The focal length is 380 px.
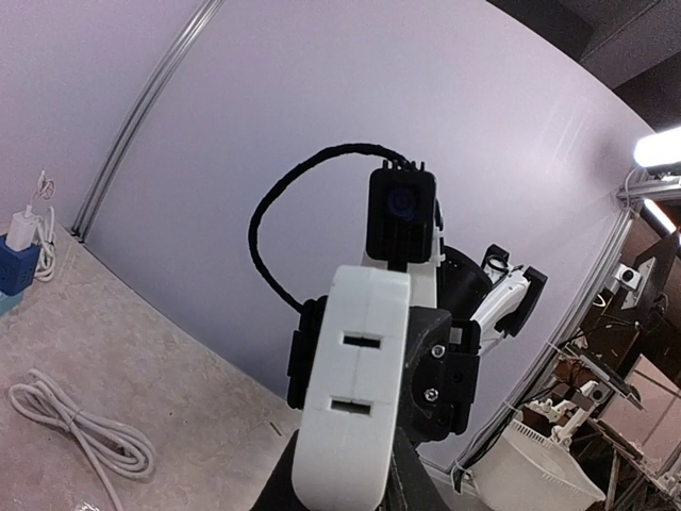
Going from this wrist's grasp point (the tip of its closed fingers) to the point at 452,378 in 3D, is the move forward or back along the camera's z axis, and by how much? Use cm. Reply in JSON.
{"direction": "forward", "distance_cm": 8.5}

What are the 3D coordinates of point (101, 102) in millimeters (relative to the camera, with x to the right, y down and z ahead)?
(-488, -311, 612)

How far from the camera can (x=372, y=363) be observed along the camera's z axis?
0.214 ft

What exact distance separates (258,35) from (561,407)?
55.18 inches

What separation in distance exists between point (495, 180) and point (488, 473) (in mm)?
609

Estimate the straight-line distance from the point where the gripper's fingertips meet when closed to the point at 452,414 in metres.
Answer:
0.100

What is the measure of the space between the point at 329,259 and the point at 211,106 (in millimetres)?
410

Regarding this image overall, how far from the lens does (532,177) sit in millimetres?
668

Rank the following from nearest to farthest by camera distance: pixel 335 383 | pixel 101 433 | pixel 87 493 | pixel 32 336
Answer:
1. pixel 335 383
2. pixel 87 493
3. pixel 101 433
4. pixel 32 336

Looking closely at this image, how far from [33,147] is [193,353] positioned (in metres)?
0.491

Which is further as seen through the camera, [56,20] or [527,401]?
[527,401]

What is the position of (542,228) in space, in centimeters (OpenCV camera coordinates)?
(39.6, -5.5, 67.3)

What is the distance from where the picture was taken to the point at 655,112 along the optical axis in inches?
89.26

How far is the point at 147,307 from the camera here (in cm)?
65.5

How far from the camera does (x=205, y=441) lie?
44.2cm

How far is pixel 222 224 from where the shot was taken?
0.737 meters

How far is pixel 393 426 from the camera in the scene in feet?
0.195

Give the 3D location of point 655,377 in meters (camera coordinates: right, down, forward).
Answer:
(3.527, 1.362, 3.028)

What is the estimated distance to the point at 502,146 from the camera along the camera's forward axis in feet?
2.197

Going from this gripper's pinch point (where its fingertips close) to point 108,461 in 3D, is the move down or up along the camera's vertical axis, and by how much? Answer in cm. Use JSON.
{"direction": "down", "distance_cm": 16.8}

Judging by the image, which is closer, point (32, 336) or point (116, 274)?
point (32, 336)

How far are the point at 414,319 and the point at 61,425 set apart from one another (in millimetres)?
394

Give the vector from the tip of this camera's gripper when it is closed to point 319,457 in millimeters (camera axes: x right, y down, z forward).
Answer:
(-5, -17, -37)

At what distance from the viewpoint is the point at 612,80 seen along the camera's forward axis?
2.287m

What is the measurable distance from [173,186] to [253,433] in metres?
0.526

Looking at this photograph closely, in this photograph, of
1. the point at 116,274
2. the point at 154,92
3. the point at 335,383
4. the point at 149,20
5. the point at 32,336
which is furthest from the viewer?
the point at 116,274

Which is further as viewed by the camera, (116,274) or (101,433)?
(116,274)
